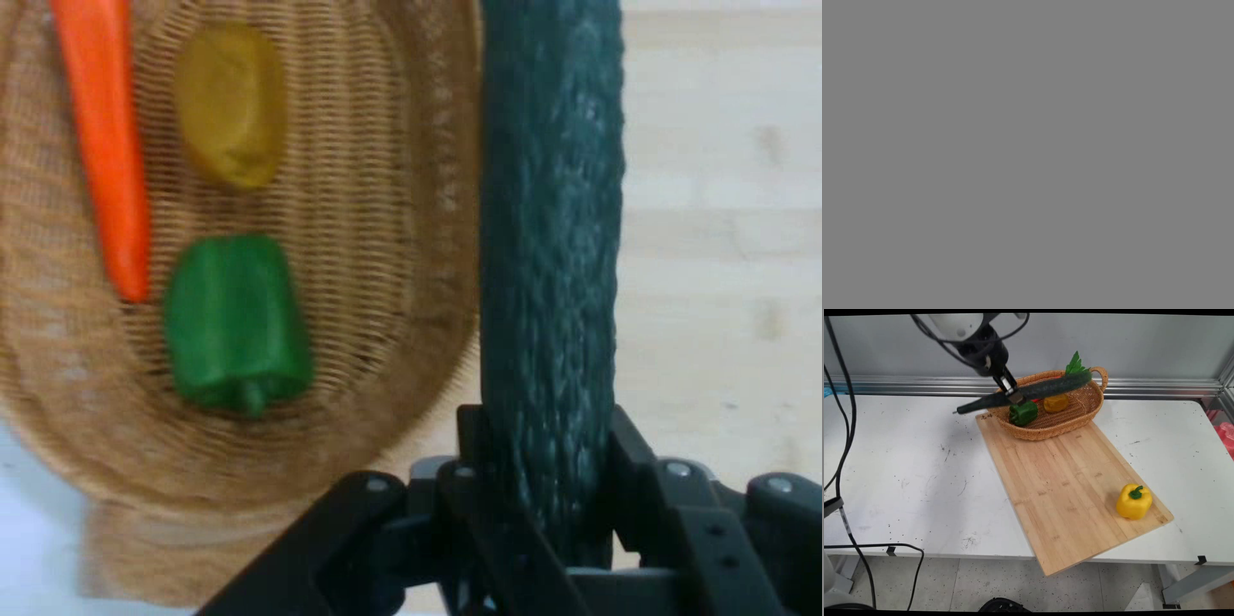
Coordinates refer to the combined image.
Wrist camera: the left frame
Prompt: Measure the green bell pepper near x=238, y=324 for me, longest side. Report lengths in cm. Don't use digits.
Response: nine centimetres

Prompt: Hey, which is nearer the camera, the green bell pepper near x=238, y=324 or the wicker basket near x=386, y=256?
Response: the green bell pepper

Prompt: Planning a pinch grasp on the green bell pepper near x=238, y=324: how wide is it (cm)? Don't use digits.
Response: seven centimetres

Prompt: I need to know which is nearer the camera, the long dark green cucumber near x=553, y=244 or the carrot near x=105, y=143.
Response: the long dark green cucumber

